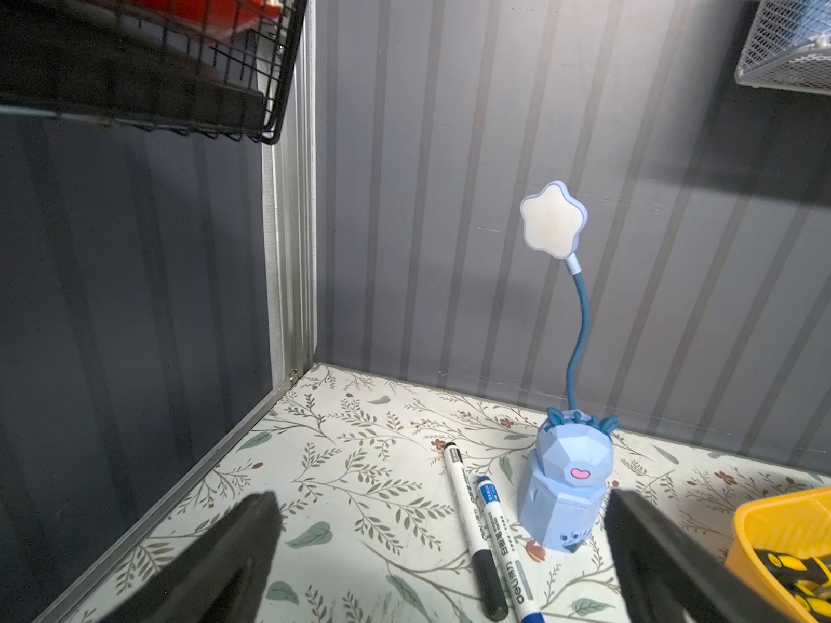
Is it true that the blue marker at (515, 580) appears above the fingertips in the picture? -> No.
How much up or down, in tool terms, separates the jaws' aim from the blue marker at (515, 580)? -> 17.3 cm down.
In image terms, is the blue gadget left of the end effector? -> No.
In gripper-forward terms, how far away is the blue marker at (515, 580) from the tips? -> 7.2 cm.
